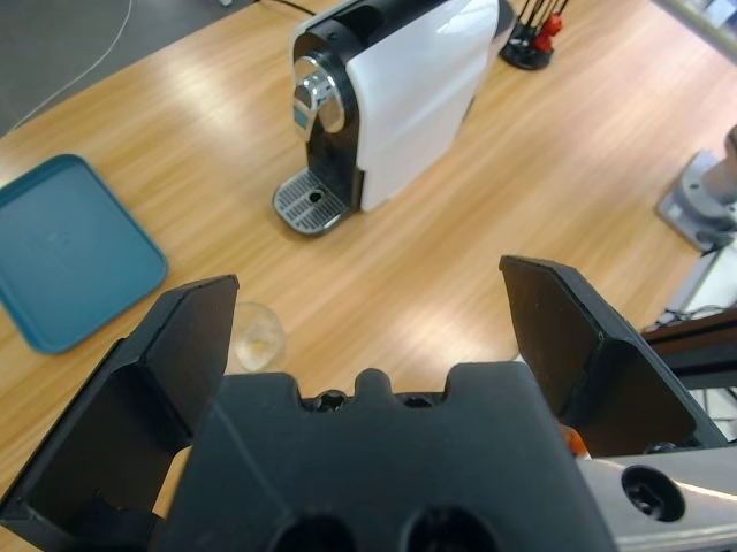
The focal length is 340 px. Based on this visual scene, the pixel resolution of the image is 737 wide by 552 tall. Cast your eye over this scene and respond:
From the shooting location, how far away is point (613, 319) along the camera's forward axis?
80 millimetres

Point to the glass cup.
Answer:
[256,336]

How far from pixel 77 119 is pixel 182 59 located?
173mm

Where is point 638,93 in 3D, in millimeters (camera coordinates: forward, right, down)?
(605, 475, -370)

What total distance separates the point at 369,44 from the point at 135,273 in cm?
36.0

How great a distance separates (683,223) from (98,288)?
0.813m

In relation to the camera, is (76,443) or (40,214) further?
(40,214)

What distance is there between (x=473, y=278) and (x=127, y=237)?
1.459 feet

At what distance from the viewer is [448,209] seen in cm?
48.8

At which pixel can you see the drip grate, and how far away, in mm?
(310, 204), 438 mm

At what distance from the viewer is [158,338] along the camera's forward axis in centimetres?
8.0

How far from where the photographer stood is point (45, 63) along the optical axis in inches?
55.26

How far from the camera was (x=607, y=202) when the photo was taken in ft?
1.718

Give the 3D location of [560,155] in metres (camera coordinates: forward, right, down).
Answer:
(0.540, 0.292, -0.226)

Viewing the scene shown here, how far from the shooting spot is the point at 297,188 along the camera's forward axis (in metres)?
0.443

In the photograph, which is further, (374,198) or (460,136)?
(460,136)

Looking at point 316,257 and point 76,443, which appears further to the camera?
point 316,257

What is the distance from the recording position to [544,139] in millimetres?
547

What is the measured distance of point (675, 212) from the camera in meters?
0.520
